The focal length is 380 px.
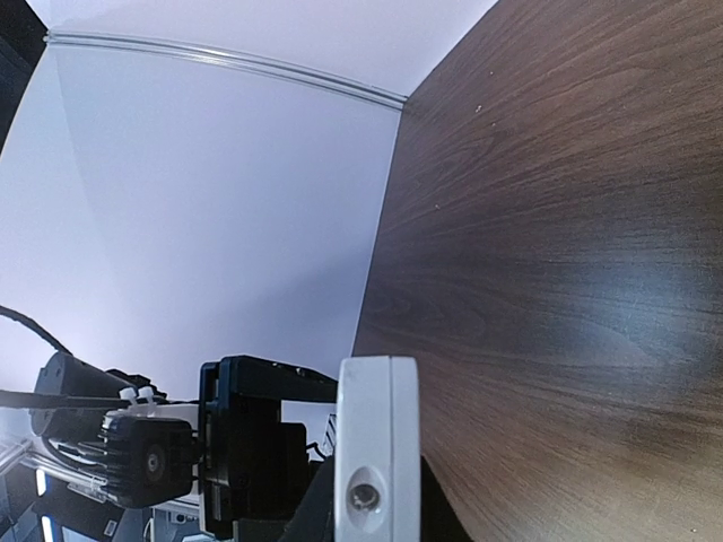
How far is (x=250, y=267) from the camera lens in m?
0.754

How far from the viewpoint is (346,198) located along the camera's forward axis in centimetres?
80.6

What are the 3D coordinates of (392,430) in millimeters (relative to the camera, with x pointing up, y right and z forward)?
(-28, 4, 62)

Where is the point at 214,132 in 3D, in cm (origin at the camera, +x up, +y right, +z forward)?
(29.1, -32.7, 74.1)

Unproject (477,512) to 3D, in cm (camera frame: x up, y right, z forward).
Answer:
(-20.1, 9.1, 26.4)

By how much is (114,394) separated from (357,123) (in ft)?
2.503

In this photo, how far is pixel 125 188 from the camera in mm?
690

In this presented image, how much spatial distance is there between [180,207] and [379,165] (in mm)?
437

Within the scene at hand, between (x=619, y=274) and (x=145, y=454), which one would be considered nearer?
(x=145, y=454)

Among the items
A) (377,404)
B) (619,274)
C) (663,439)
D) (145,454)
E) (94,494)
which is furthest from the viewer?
(94,494)

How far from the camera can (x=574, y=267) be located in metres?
0.238

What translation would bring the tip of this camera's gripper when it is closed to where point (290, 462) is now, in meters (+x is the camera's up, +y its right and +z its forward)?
(-0.059, -0.046, 0.111)

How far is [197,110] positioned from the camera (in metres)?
0.732

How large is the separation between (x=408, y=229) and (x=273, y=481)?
45.5 centimetres

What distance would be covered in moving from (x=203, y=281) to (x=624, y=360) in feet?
2.388

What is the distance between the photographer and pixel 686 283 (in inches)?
5.89

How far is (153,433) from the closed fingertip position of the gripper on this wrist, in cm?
9.0

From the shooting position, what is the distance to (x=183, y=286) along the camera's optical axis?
71.9 cm

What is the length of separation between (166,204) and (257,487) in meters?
0.690

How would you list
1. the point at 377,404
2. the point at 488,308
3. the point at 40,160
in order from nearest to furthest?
the point at 377,404 < the point at 488,308 < the point at 40,160

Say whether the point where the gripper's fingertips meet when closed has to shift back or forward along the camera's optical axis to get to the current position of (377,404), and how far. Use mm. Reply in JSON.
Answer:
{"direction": "back", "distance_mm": 27}

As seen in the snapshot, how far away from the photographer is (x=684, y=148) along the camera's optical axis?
158mm

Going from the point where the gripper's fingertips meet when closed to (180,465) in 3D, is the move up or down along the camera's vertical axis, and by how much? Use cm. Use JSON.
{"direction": "down", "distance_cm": 3.0}

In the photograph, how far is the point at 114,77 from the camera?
67.8 centimetres

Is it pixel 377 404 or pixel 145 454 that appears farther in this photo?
pixel 145 454

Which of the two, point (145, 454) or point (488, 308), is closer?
point (145, 454)

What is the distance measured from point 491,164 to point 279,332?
1.806ft
